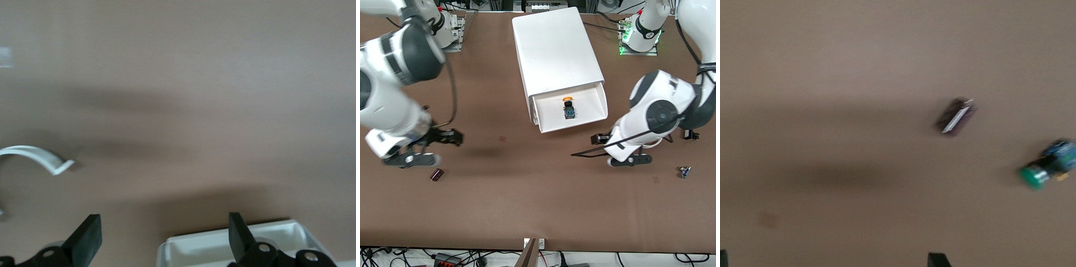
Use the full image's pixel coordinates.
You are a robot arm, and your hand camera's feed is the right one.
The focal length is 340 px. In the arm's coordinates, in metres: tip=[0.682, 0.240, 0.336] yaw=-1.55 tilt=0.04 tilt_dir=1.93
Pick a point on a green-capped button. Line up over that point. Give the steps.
Green-capped button: at (1048, 165)
Where the gripper would land: (852, 146)
Offset right in the image: about 0.275 m
Offset up in the image: about -0.027 m
Image right, in the arm's axes = (cos(yaw), sin(yaw)) = (cos(-1.55), sin(-1.55)) = (0.021, -1.000)
Image up, in the arm's axes = (-sin(yaw), cos(yaw)) = (1.000, 0.021)
Move = offset right * image right + offset up * image up = 0.275 * (0.021, -1.000) + (-0.027) * (1.000, 0.021) = (-0.021, -0.276) m
Target = tip + move = (0.682, 0.240) + (-0.021, -0.276) = (0.661, -0.036) m
Distance to move = sqrt((-0.021)^2 + (-0.276)^2) = 0.277 m
Lined up already (within 0.02 m)? 0.277 >= 0.02, so no
